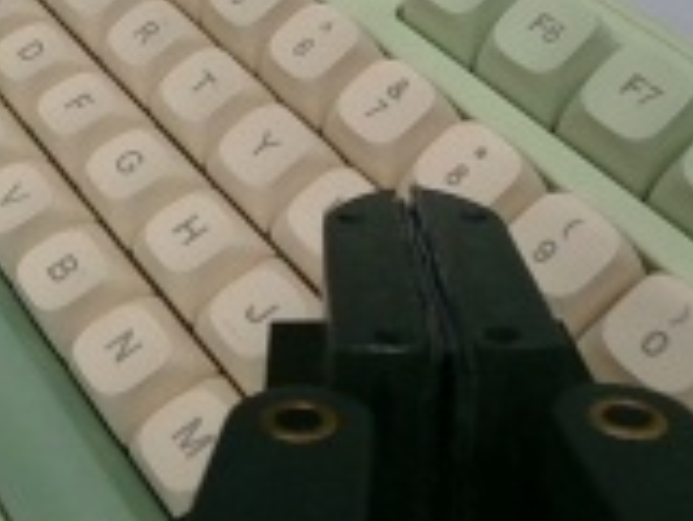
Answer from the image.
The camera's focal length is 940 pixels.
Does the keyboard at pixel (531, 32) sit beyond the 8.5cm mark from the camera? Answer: yes
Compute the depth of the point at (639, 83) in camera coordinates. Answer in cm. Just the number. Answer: 14.3
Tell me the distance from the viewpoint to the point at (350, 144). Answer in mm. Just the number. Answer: 153
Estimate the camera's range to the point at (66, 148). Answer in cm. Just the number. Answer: 16.4
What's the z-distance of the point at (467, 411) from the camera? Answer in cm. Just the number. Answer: 7.4
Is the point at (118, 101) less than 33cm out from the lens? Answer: yes
